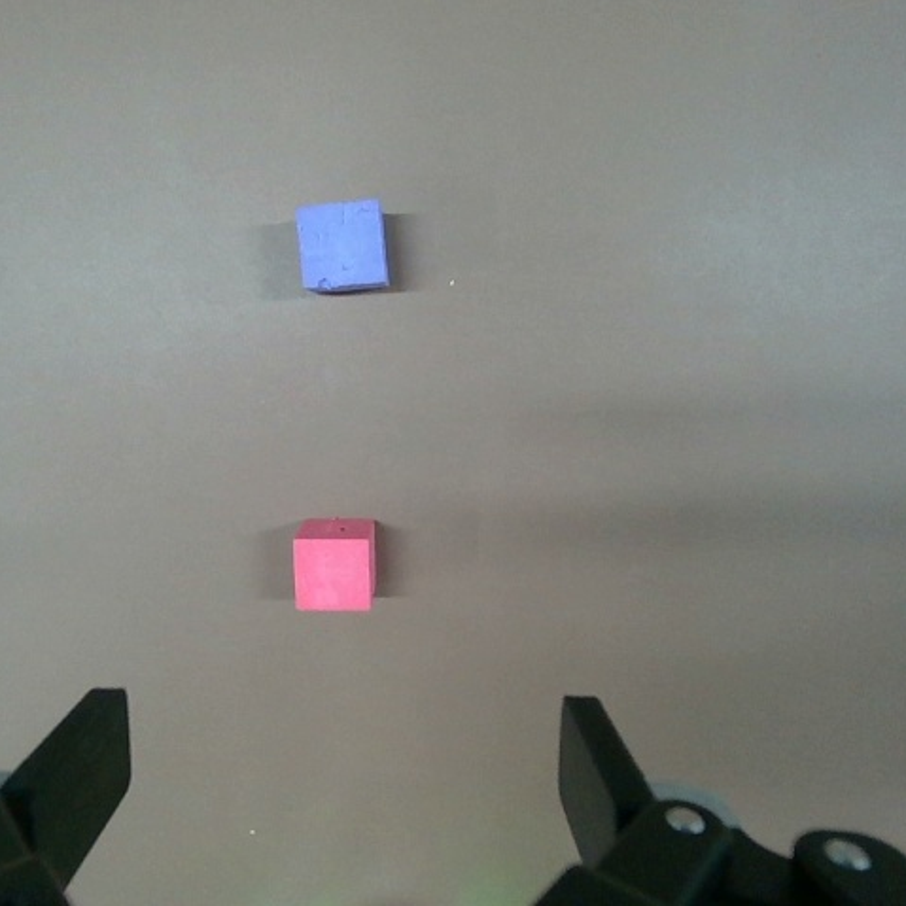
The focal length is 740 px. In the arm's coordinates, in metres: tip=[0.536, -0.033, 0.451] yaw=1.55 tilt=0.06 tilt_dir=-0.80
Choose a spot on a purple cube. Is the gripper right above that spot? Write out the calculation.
Purple cube: at (341, 235)
Going straight down, the gripper lands at: (404, 461)
Gap right in the image: about -0.042 m
Gap up in the image: about 0.175 m
Image right, in the arm's axes = (cos(yaw), sin(yaw)) = (cos(1.55), sin(1.55)) = (0.021, 1.000)
Image up, in the arm's axes = (-sin(yaw), cos(yaw)) = (-1.000, 0.021)
Move = gap right * image right + gap up * image up = -0.042 * (0.021, 1.000) + 0.175 * (-1.000, 0.021) = (-0.176, -0.038) m
New position = tip + move = (0.536, -0.033) + (-0.176, -0.038) = (0.360, -0.071) m
Distance to move = sqrt((-0.176)^2 + (-0.038)^2) = 0.180 m
Lined up (within 0.02 m)? 0.180 >= 0.02, so no
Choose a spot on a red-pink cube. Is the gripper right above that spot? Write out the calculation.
Red-pink cube: at (333, 547)
Going straight down, the gripper lands at: (404, 461)
Gap right in the image: about -0.055 m
Gap up in the image: about -0.060 m
Image right, in the arm's axes = (cos(yaw), sin(yaw)) = (cos(1.55), sin(1.55)) = (0.021, 1.000)
Image up, in the arm's axes = (-sin(yaw), cos(yaw)) = (-1.000, 0.021)
Move = gap right * image right + gap up * image up = -0.055 * (0.021, 1.000) + (-0.060) * (-1.000, 0.021) = (0.059, -0.056) m
New position = tip + move = (0.536, -0.033) + (0.059, -0.056) = (0.595, -0.089) m
Distance to move = sqrt(0.059^2 + (-0.056)^2) = 0.081 m
Lined up (within 0.02 m)? 0.081 >= 0.02, so no
